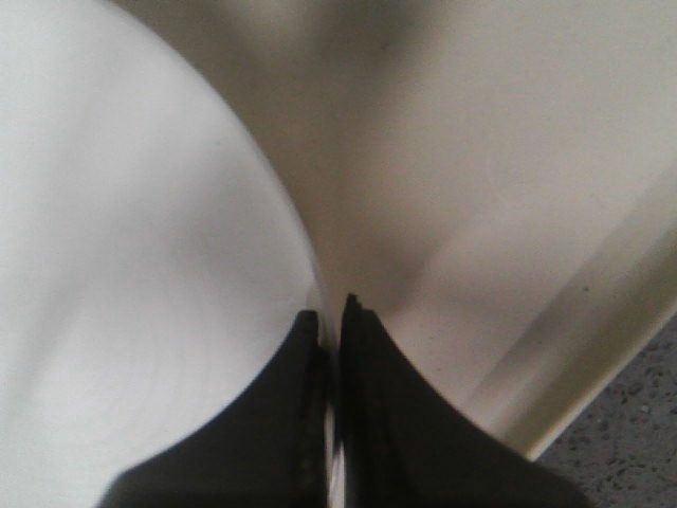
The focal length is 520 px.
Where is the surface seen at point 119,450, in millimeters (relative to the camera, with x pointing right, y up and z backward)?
(-65, -65, -155)

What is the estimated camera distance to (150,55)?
13.1cm

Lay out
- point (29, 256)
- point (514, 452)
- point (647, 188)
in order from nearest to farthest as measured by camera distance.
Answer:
point (514, 452)
point (647, 188)
point (29, 256)

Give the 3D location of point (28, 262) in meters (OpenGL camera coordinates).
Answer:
(-0.088, -0.009, -0.148)

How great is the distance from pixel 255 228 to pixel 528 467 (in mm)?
90

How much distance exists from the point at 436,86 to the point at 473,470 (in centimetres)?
9.1

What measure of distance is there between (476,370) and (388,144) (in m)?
0.065

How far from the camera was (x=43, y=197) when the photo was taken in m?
0.143

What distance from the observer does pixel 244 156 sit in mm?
132

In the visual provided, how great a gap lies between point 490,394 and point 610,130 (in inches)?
2.91

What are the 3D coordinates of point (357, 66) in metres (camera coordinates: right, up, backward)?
(0.004, 0.040, -0.127)

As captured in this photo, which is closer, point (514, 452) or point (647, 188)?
point (514, 452)

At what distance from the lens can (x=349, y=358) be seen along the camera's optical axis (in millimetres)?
106

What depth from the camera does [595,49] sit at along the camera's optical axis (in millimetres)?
121

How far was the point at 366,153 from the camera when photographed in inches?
5.19

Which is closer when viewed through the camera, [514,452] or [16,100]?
[514,452]

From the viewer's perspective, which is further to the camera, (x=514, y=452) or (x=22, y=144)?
(x=22, y=144)

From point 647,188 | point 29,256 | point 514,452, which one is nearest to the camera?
point 514,452

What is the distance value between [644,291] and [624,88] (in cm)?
5.0

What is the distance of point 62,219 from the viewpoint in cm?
14.4

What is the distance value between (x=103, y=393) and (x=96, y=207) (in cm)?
5.5

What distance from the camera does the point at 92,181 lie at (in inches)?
5.52

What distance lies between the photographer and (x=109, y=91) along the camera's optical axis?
134 millimetres
